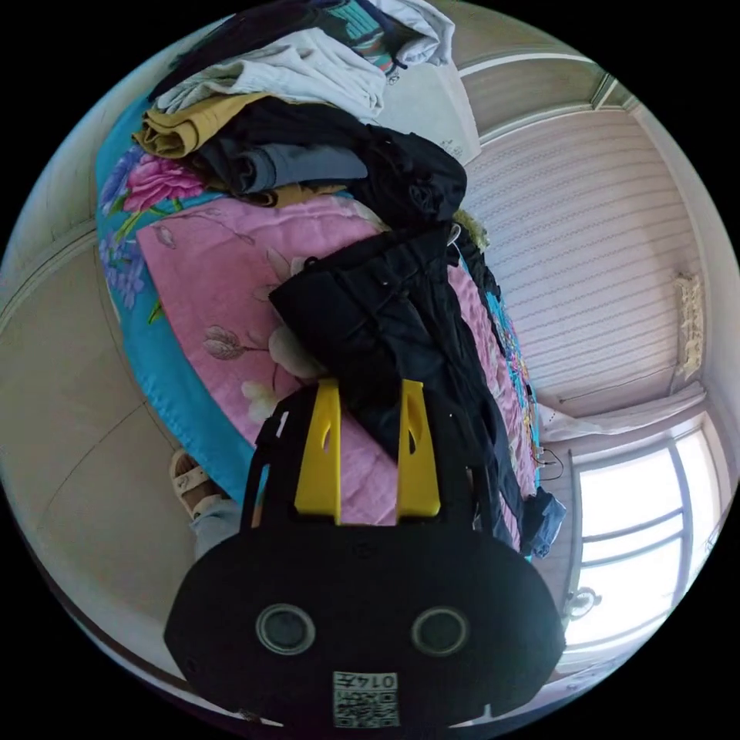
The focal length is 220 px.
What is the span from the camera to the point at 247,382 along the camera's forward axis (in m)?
0.161

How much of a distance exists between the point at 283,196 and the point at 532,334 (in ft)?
8.327

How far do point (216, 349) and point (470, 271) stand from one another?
1043mm

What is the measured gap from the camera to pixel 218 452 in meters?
0.168

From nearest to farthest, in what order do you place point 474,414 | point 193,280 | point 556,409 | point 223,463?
1. point 193,280
2. point 223,463
3. point 474,414
4. point 556,409

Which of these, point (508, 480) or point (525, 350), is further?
point (525, 350)

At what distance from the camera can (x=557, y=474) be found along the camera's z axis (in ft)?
5.900

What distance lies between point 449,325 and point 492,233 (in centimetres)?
204.3

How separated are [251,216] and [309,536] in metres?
0.272

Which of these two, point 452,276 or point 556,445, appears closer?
point 452,276

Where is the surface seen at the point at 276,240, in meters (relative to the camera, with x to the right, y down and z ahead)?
(-0.101, -0.141, 0.184)

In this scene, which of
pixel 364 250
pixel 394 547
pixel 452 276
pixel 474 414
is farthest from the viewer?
pixel 452 276

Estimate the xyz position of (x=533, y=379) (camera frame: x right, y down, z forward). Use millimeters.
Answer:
(1904, 34, 2193)

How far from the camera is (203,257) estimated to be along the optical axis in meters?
0.141

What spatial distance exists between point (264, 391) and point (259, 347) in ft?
0.122

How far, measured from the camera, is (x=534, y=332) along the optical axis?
1924mm

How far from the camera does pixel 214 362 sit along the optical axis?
5.85 inches

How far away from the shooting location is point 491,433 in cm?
37.5

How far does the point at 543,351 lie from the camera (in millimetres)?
1956

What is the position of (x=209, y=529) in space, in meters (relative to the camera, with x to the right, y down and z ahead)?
(-0.354, 0.326, 0.311)

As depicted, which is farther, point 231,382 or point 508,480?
point 508,480

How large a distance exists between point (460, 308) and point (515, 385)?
89.8cm

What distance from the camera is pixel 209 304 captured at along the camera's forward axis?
144mm
